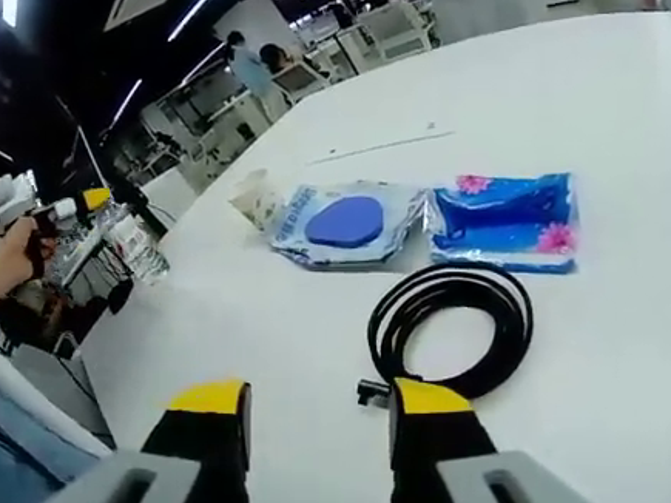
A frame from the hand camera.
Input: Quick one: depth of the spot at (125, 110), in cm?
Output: 420.4 centimeters
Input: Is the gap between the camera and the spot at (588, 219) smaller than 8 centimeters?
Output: nope
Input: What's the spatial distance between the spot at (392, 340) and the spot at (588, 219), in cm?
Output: 19.1 centimeters
